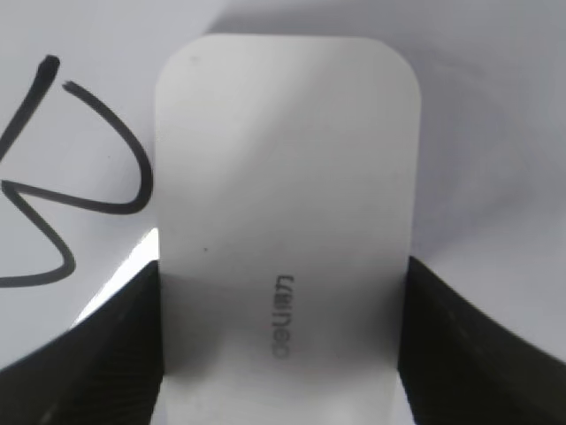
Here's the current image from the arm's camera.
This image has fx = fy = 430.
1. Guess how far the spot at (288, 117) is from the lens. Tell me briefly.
About 9.8 cm from the camera.
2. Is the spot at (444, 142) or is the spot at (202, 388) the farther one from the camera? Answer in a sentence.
The spot at (444, 142) is further.
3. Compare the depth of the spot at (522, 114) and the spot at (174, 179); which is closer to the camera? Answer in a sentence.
The closer one is the spot at (174, 179).
